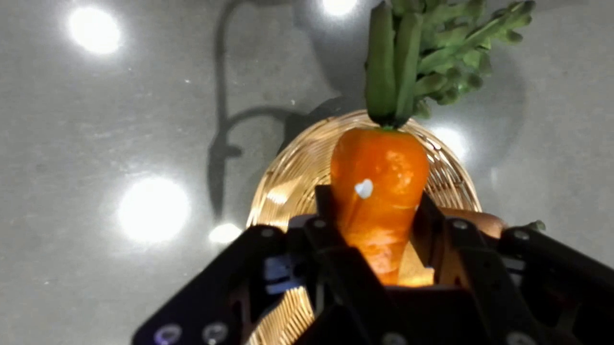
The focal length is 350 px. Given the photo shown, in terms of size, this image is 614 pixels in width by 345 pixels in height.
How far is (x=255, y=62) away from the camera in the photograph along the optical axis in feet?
0.81

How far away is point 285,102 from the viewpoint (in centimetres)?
25.4

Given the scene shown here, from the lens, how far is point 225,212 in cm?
25.8

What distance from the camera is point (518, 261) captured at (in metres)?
0.12

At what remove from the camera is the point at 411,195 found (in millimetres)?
138

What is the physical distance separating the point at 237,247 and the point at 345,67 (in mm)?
186

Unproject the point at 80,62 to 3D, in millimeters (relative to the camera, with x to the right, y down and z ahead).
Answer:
(-147, -72, 229)

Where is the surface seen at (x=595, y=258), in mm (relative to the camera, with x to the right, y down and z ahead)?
(263, 79, 323)

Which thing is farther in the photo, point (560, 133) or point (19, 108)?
point (560, 133)

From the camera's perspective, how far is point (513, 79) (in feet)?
0.93

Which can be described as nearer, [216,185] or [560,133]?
[216,185]

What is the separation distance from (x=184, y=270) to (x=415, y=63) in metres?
0.21

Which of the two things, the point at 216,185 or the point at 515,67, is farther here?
the point at 515,67

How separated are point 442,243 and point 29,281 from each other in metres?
0.27

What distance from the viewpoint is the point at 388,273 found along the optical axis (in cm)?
14.5

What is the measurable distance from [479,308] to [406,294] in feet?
0.06

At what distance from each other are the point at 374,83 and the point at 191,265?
0.19m

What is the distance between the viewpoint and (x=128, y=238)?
24.8cm

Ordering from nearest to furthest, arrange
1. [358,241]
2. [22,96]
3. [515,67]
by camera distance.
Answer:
[358,241], [22,96], [515,67]

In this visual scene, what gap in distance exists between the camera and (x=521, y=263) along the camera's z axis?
11.5cm

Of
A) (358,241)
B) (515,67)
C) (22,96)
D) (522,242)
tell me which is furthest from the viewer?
(515,67)

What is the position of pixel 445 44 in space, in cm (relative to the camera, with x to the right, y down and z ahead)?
(5.7, -5.4, 14.6)
